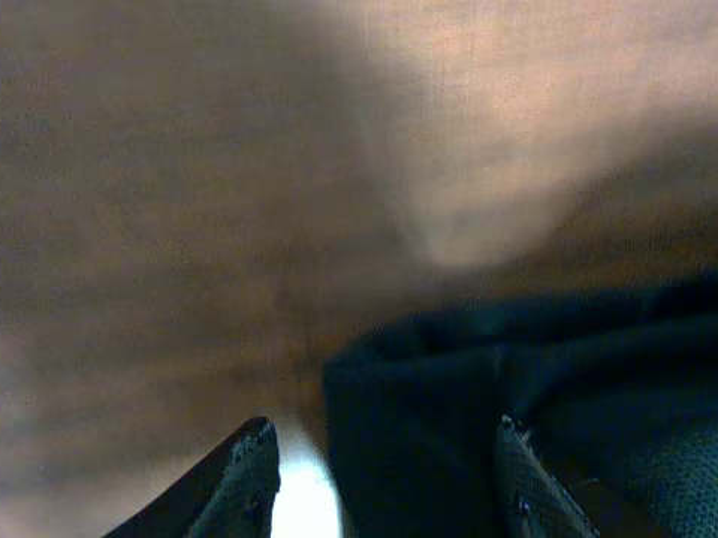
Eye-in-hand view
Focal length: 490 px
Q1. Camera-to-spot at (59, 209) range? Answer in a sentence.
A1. It's 0.097 m away.

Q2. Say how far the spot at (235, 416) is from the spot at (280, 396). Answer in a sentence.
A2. It's about 0.010 m.

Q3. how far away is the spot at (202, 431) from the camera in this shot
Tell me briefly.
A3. Close to 0.104 m.

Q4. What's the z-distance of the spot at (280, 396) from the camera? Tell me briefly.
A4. 0.106 m or so.

